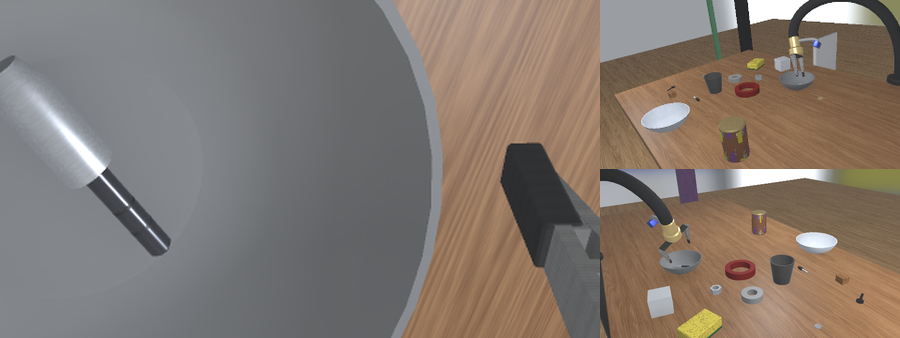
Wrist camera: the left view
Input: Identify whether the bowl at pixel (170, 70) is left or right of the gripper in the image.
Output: Relative to the gripper, the bowl at pixel (170, 70) is on the left.
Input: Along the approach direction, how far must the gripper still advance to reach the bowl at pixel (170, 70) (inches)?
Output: The along-axis distance from the fingertips to the bowl at pixel (170, 70) works out to 2.1 in.
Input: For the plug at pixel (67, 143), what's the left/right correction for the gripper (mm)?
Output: The left/right displacement of the plug at pixel (67, 143) relative to the tool tip is 37 mm to the left.
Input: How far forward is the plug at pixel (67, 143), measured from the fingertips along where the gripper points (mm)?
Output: The axial distance from the jaws to the plug at pixel (67, 143) is 27 mm.
